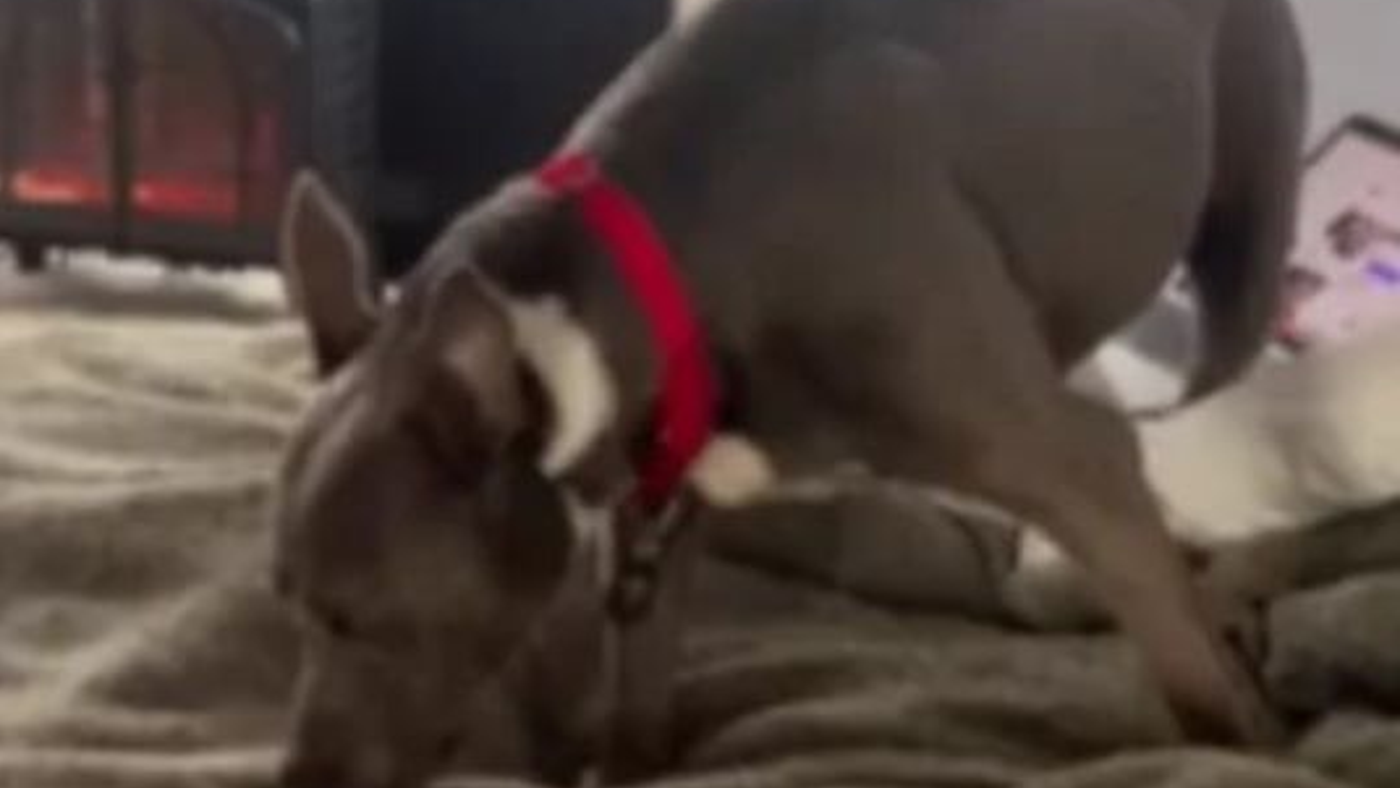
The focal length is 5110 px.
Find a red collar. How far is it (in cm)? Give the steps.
Location: (660, 318)
Edges: (590, 155), (689, 472)
Size in pixels = √((689 − 590)² + (472 − 155)²) = 332 px
Physical size ≈ 13.4 cm
Distance from the camera = focal length × physical size / size in pixels = 5110 × 13.4 / 332 = 206.2 cm
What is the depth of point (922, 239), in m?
2.127
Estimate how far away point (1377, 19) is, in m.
3.016
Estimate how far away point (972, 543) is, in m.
2.233
